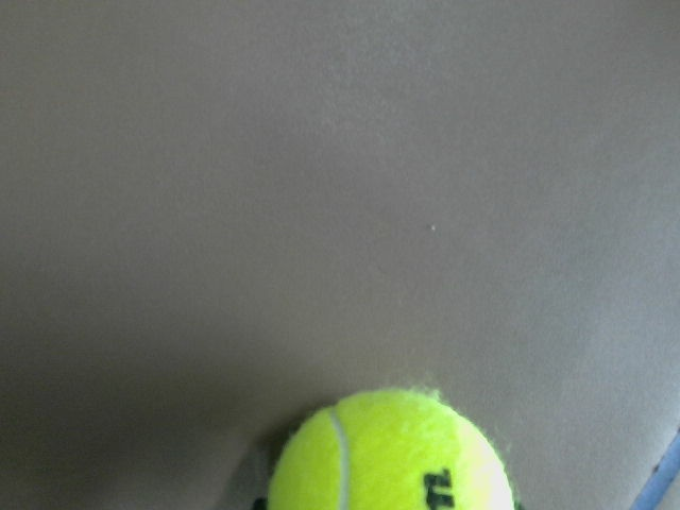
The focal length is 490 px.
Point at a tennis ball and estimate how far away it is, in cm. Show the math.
Pixel: (388, 448)
Edges: (284, 449), (493, 449)
Span in pixels = 493 − 284 = 209 px
True span ≈ 5.8 cm
Distance from the camera = focal length × true span / span in pixels = 490 × 5.8 / 209 = 13.6 cm
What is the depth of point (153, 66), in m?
0.144
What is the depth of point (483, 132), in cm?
16.4
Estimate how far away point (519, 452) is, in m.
0.176
